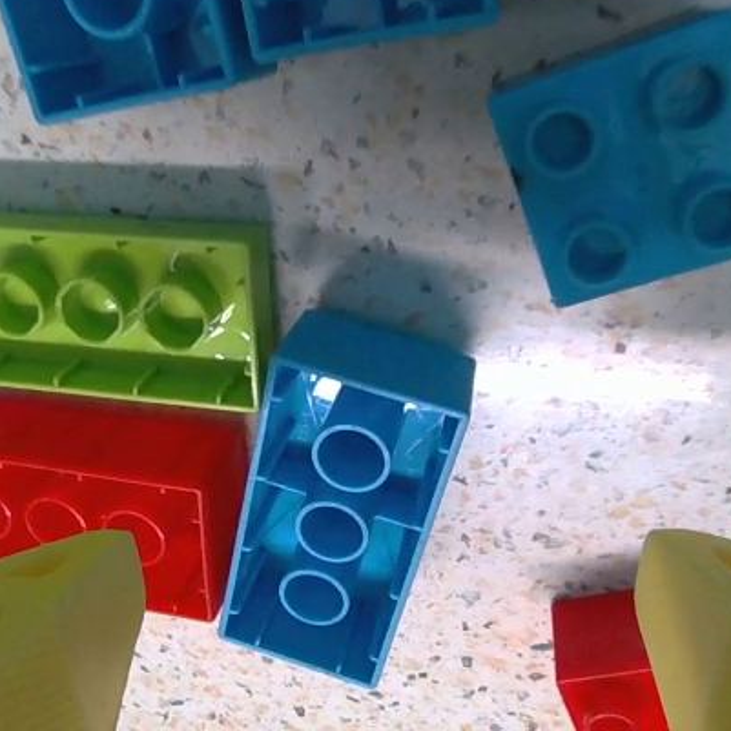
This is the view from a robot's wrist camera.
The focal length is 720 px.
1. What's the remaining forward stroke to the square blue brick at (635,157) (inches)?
0.9 in ahead.
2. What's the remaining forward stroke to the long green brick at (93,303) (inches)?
1.9 in ahead.
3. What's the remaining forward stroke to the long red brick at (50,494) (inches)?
1.4 in ahead.
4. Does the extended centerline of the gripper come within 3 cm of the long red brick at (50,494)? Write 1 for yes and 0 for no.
0
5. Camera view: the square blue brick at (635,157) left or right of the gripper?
Confirmed: right.
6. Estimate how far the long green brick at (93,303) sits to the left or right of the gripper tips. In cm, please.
Looks like 5.4 cm to the left.
